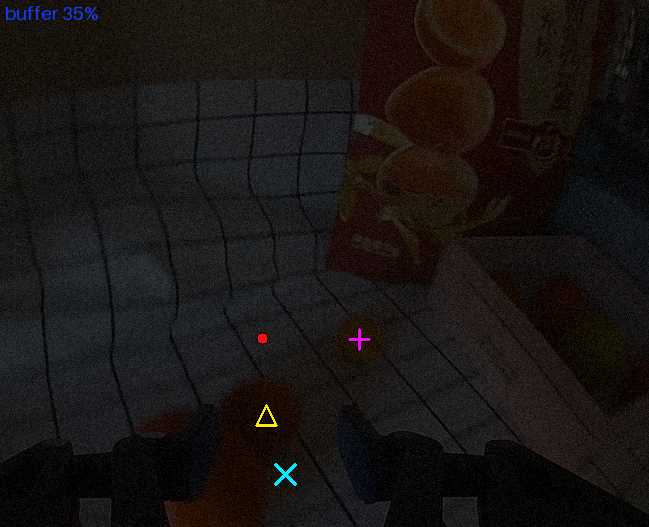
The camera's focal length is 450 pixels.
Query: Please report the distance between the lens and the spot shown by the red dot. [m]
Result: 0.334
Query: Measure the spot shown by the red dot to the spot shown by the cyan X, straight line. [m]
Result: 0.115
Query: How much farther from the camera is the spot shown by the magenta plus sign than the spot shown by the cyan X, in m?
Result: 0.073
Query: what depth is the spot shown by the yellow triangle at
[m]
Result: 0.232
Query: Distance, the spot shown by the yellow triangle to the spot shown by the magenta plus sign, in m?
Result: 0.105
